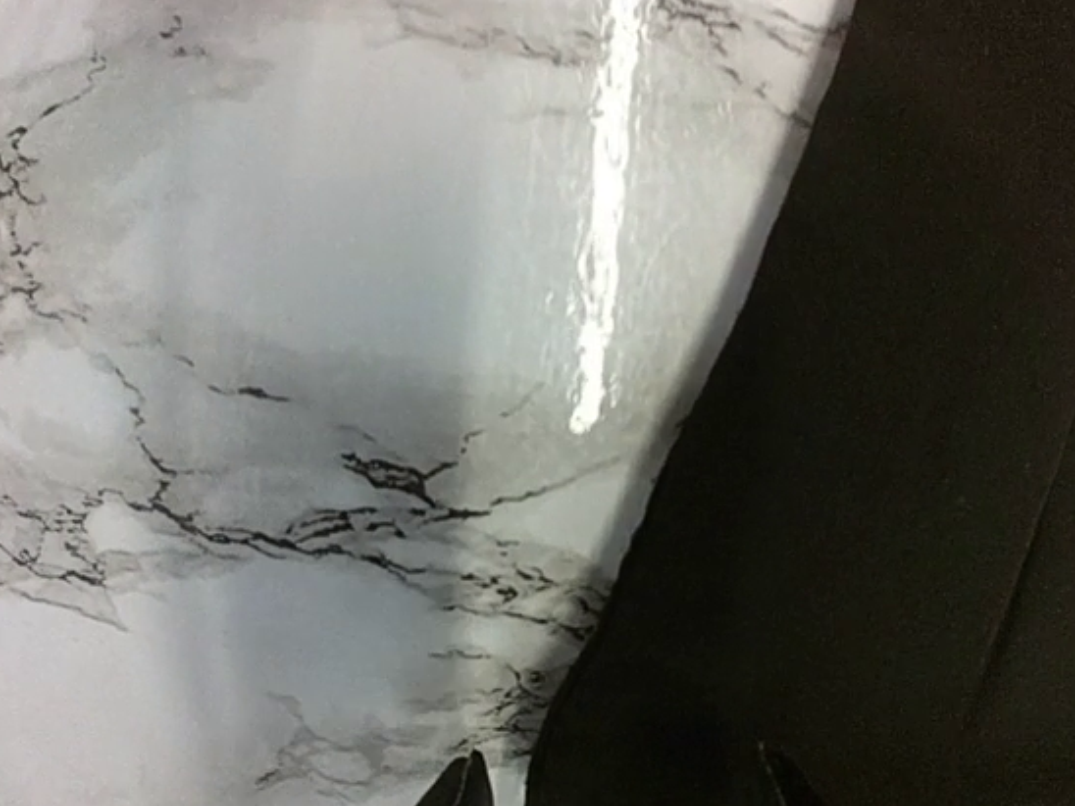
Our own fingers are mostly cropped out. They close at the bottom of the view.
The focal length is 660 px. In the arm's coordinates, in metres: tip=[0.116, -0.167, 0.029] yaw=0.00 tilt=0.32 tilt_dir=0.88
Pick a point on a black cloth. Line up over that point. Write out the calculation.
Black cloth: at (924, 563)
Spot straight below the gripper: (593, 712)
Offset right in the picture ≈ 0.066 m
Offset up in the picture ≈ 0.023 m
Picture right, in the arm's axes = (cos(yaw), sin(yaw)) = (cos(0.00), sin(0.00)) = (1.000, 0.000)
Picture up, in the arm's axes = (-sin(yaw), cos(yaw)) = (0.000, 1.000)
Move = offset right × picture right + offset up × picture up = 0.066 × (1.000, 0.000) + 0.023 × (0.000, 1.000) = (0.066, 0.023) m
Target = tip + move = (0.116, -0.167) + (0.066, 0.023) = (0.182, -0.144) m
Distance to move = √(0.066² + 0.023²) = 0.070 m
Lined up before the move (within 0.02 m)? 0.070 ≥ 0.02, so no
